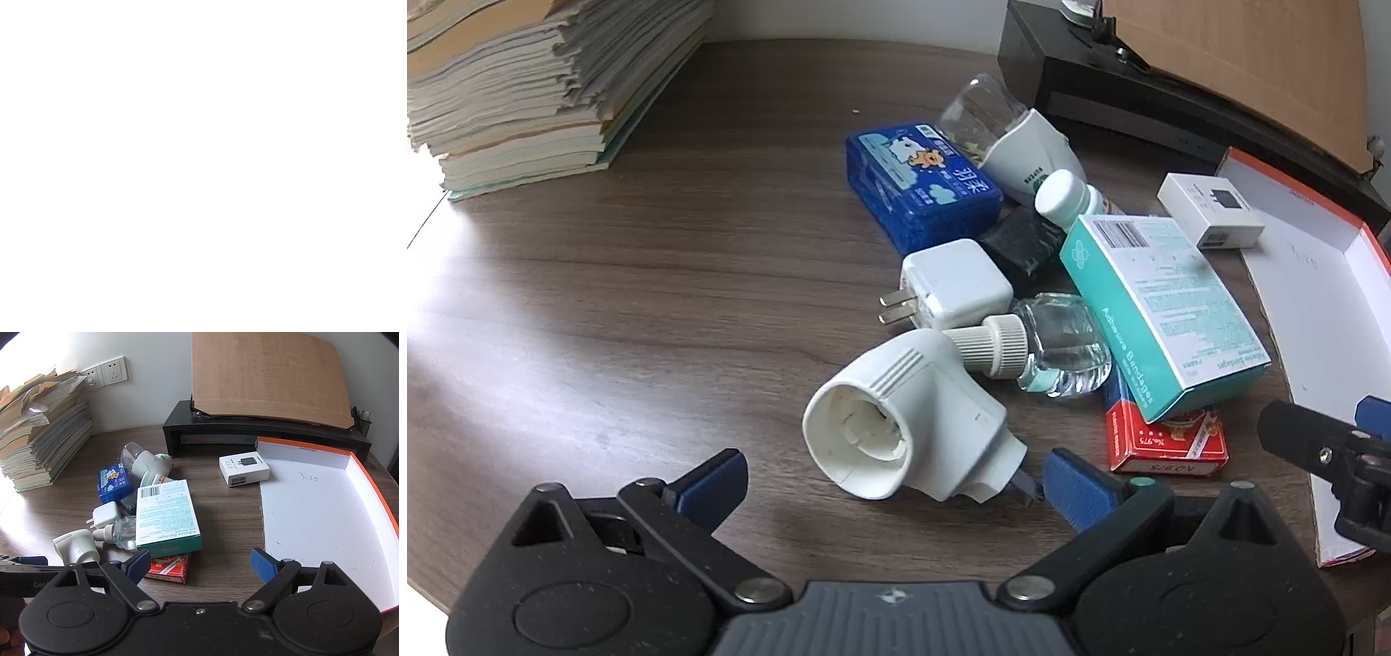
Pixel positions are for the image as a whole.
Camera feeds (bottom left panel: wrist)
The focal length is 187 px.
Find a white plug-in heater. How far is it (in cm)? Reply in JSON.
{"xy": [76, 547], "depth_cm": 19.0}
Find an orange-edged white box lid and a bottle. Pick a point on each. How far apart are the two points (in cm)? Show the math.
Orange-edged white box lid: pixel (324, 512), depth ≈ 25.3 cm
Bottle: pixel (147, 461), depth ≈ 29.0 cm
Offset across the image ≈ 29.7 cm
Depth offset = 29.0 - 25.3 = 3.7 cm
Total distance = sqrt(offset across the image^2 + depth offset^2) = sqrt(29.7^2 + 3.7^2) = 29.9 cm
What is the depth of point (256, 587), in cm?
18.9
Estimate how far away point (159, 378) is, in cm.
43.5
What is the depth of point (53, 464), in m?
0.361
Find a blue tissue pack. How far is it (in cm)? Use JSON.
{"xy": [114, 484], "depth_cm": 28.7}
